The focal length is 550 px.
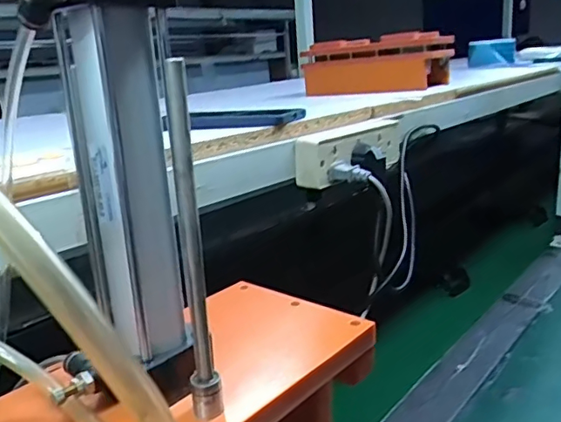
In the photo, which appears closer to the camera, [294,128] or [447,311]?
[294,128]

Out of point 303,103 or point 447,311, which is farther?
point 447,311

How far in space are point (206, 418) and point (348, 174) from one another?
33.8cm

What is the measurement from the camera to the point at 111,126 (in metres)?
0.241

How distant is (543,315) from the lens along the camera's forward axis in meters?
1.138

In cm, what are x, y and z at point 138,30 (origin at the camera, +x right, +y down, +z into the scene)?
(-6.3, -8.0, 24.5)

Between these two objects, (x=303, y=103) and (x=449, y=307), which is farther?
(x=449, y=307)

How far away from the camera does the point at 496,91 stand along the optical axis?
1004 mm

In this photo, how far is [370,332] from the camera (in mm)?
347

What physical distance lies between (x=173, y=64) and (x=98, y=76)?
0.034 meters

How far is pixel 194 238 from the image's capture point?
249 millimetres

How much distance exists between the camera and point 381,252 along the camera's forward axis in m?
0.596

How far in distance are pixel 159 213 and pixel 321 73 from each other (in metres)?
0.813

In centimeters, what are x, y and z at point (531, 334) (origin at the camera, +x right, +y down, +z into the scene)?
(48.2, 23.6, 106.1)

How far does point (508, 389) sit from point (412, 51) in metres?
0.570

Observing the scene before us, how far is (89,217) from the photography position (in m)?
0.271

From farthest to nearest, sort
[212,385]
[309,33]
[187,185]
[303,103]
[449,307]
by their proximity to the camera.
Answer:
1. [309,33]
2. [449,307]
3. [303,103]
4. [212,385]
5. [187,185]

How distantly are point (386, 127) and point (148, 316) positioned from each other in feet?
1.483

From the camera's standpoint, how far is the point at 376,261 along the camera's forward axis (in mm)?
603

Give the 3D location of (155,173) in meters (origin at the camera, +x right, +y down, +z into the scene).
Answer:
(-0.058, -0.018, 0.259)

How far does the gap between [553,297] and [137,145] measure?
1184mm

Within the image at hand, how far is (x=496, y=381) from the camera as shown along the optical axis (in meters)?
0.919

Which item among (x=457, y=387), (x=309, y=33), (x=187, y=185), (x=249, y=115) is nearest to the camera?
(x=187, y=185)
